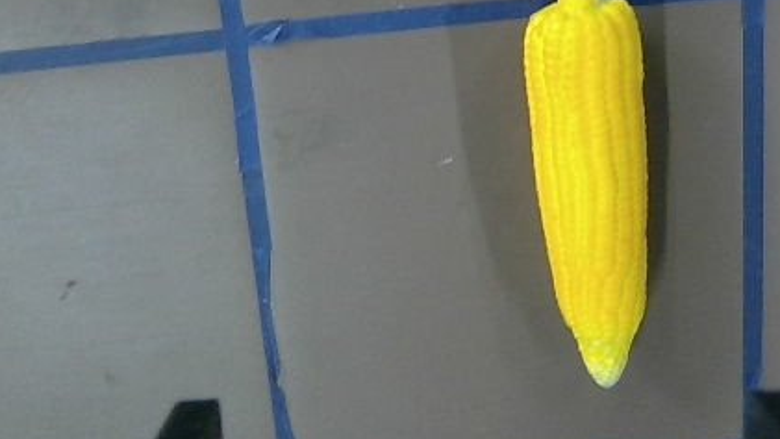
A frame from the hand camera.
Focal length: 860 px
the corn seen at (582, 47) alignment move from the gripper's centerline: 5 cm right, 6 cm up
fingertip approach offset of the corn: 20 cm
